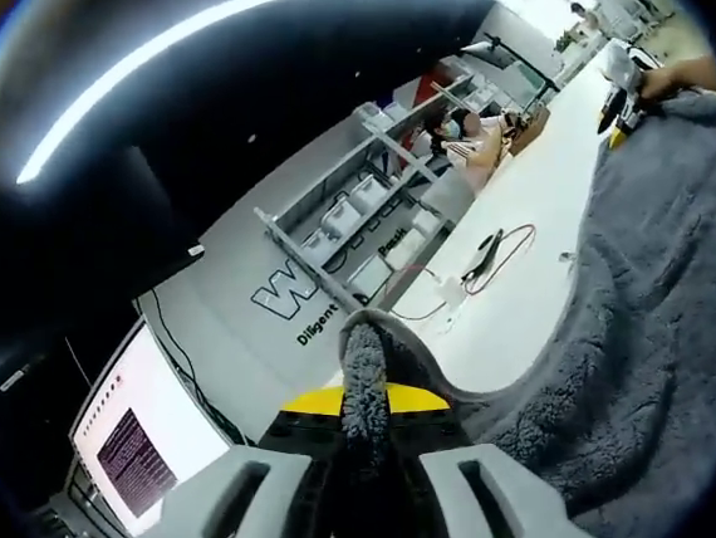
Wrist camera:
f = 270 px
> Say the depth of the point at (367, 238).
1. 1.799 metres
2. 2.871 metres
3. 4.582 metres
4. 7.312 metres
2. 2.871 metres
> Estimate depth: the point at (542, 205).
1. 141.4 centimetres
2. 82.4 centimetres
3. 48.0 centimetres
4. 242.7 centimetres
3. 48.0 centimetres
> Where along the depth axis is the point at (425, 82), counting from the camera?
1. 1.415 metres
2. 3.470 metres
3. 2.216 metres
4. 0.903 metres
2. 3.470 metres
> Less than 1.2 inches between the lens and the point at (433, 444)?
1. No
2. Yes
1. No
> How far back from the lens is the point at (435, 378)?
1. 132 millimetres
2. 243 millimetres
1. 132 millimetres
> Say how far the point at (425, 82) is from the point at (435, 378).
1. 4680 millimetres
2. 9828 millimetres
1. 4680 millimetres
